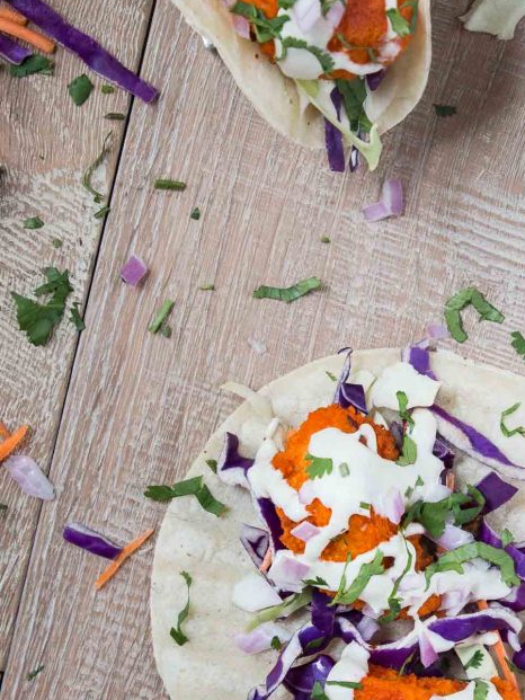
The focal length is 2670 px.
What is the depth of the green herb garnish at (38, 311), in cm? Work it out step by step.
Opposite edges: (44, 271), (44, 347)
Physical size ≈ 2.2 cm
Size in pixels = 347 - 271 = 76 px
Depth = focal length × physical size / size in pixels = 2670 × 2.2 / 76 = 77.3 cm
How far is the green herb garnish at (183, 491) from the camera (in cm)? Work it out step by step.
Opposite edges: (144, 490), (227, 509)
Physical size ≈ 2.4 cm
Size in pixels = √((227 - 144)² + (509 - 490)²) = 85 px
Depth = focal length × physical size / size in pixels = 2670 × 2.4 / 85 = 75.4 cm
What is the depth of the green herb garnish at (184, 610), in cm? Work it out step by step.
Opposite edges: (183, 570), (178, 646)
Physical size ≈ 2.2 cm
Size in pixels = √((183 - 178)² + (646 - 570)²) = 76 px
Depth = focal length × physical size / size in pixels = 2670 × 2.2 / 76 = 77.3 cm
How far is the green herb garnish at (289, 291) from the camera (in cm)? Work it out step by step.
Opposite edges: (253, 297), (323, 286)
Physical size ≈ 2.1 cm
Size in pixels = √((323 - 253)² + (297 - 286)²) = 71 px
Depth = focal length × physical size / size in pixels = 2670 × 2.1 / 71 = 79.0 cm
